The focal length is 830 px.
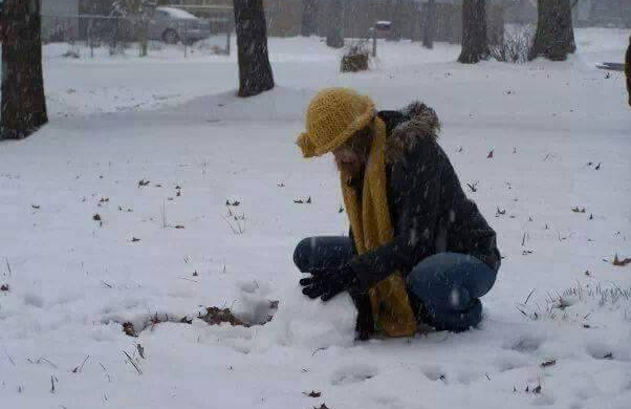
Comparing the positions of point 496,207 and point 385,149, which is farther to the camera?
point 496,207

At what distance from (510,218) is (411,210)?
13.3 feet

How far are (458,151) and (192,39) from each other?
2907 cm

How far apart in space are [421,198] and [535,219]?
409 centimetres

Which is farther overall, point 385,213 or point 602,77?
point 602,77

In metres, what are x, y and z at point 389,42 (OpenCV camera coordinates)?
(4.19, -9.18, 46.84)

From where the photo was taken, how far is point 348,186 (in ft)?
14.0

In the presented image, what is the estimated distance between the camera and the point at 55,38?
36375 mm

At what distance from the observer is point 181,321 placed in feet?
16.1

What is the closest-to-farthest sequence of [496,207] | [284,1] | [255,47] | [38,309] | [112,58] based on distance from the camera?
[38,309] → [496,207] → [255,47] → [112,58] → [284,1]

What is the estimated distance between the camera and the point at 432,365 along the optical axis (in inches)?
158

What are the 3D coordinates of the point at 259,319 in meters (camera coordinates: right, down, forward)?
(-0.35, 0.71, 5.09)

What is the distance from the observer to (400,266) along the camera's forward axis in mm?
4113

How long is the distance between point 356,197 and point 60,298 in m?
2.20

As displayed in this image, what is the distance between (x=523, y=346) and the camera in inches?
171

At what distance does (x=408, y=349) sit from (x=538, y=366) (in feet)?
2.13

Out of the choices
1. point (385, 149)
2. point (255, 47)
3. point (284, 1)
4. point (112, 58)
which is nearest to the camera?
point (385, 149)

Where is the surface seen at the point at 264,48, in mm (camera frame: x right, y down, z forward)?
(-1046, -3204, 17016)

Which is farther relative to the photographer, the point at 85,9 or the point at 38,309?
the point at 85,9

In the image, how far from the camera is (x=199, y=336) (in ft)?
14.9

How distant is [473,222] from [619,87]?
13834 mm

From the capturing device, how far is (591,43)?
4281 cm

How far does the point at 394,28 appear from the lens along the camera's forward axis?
50875 millimetres
